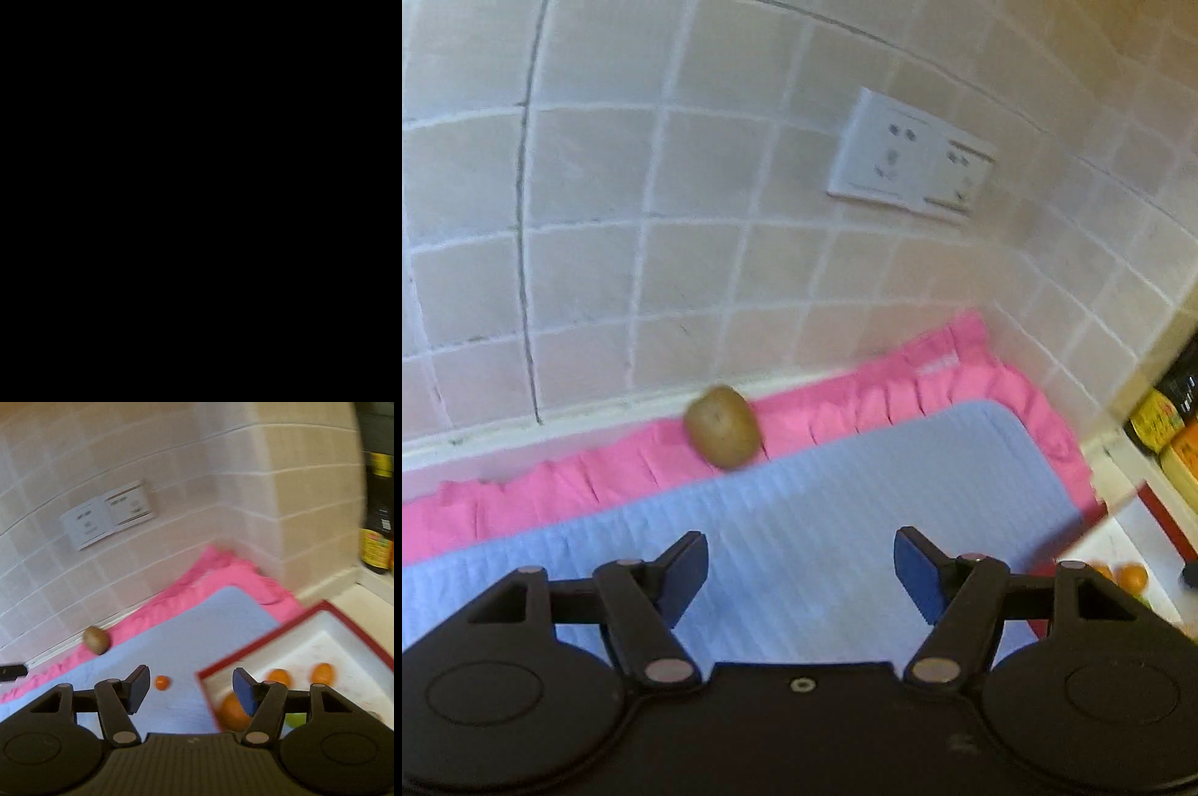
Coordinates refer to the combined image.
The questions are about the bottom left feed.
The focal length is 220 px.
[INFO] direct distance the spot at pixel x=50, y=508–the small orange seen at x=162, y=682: 15.2 inches
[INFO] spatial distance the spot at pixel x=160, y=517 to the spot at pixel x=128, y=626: 9.8 inches
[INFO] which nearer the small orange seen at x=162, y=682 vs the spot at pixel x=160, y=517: The small orange seen at x=162, y=682
